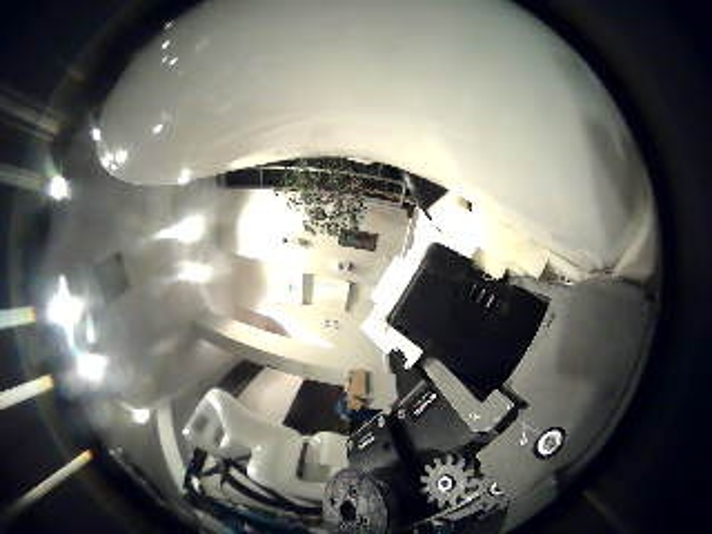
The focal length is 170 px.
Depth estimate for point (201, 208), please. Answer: 2.56 metres
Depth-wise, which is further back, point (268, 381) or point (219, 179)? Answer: point (268, 381)
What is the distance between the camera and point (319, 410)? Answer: 2.89 metres
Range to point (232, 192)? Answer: 2.88 metres
